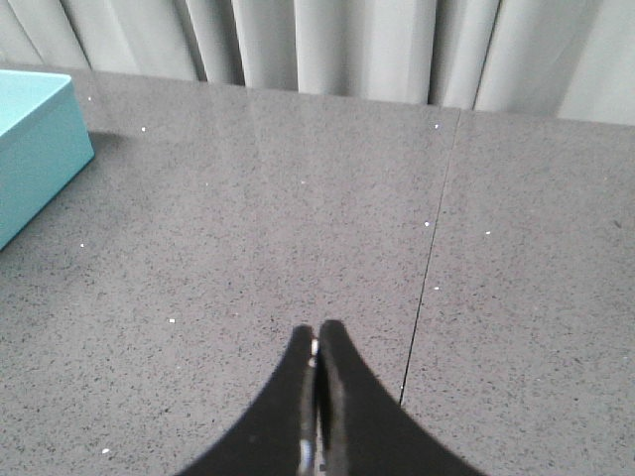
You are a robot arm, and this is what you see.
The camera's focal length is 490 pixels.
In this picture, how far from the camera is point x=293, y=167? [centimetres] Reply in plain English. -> Approximately 58.2 centimetres.
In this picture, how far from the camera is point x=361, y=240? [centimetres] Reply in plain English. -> Approximately 48.6 centimetres.
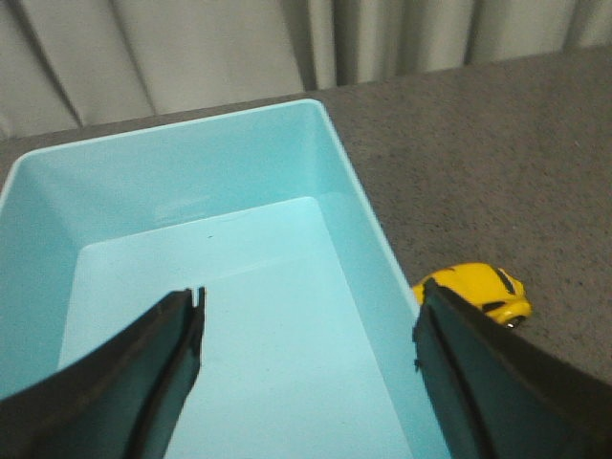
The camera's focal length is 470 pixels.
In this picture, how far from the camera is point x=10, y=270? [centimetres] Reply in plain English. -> Approximately 30.9 centimetres.
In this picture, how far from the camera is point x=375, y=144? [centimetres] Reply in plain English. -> Approximately 50.5 centimetres.
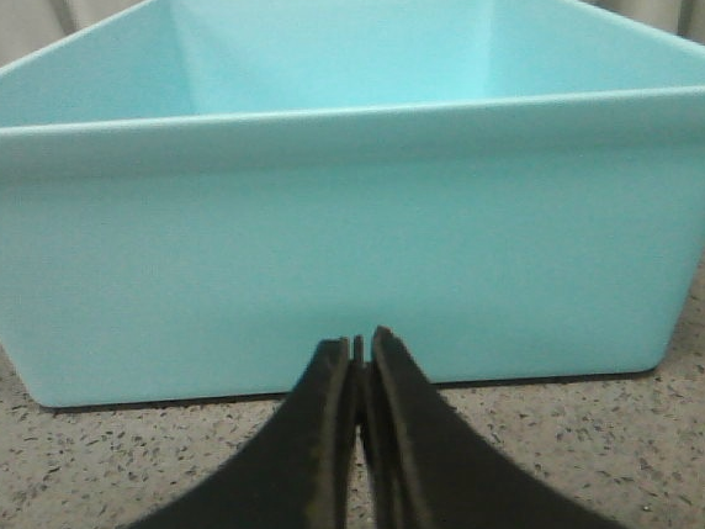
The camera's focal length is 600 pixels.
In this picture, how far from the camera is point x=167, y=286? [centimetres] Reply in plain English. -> Approximately 17.9 centimetres.
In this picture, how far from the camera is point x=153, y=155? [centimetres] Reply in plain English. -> Approximately 15.5 centimetres.
